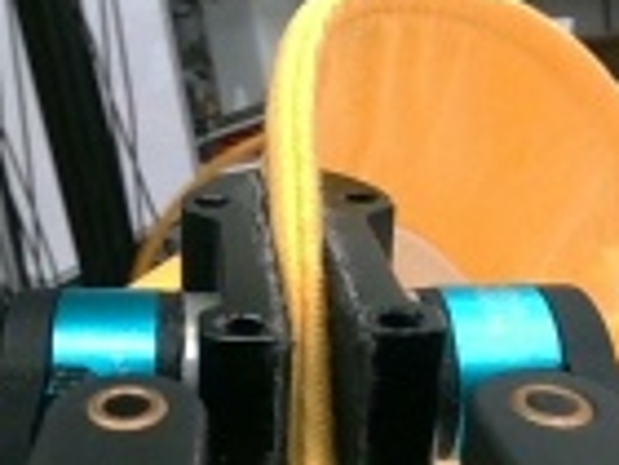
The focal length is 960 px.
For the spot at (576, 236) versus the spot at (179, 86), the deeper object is the spot at (179, 86).
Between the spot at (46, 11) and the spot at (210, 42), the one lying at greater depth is the spot at (210, 42).
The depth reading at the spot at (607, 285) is 21.5 cm.
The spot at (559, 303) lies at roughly 8.8 cm from the camera.
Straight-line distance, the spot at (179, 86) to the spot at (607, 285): 238.3 cm.
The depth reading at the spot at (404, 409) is 8.1 cm.
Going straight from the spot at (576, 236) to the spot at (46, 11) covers 131.7 cm.
